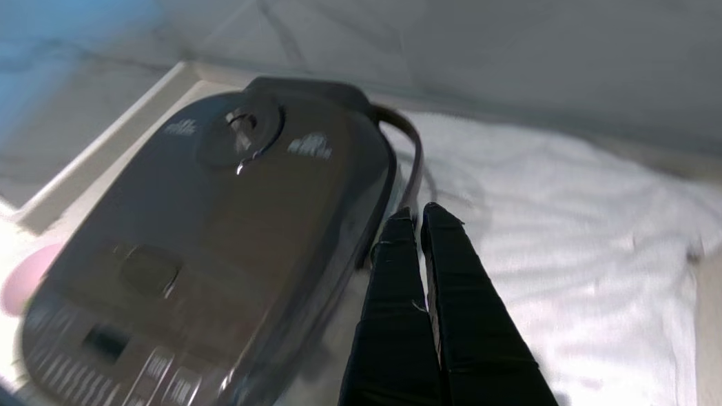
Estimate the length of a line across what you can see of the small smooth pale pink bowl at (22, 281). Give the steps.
Actual size ≈ 9.8 cm
Edge pixels: (5, 311), (43, 247)
Size in pixels = √((43 − 5)² + (311 − 247)²) = 74 px
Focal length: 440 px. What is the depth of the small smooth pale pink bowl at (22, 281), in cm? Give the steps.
Depth = focal length × actual size ÷ size in pixels = 440 × 9.8 ÷ 74 = 58.3 cm
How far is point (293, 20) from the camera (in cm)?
66.4
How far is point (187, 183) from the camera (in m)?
0.381
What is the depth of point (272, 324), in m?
0.300
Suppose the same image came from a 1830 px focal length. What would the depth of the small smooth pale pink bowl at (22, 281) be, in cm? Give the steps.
Depth = focal length × actual size ÷ size in pixels = 1830 × 9.8 ÷ 74 = 242.4 cm
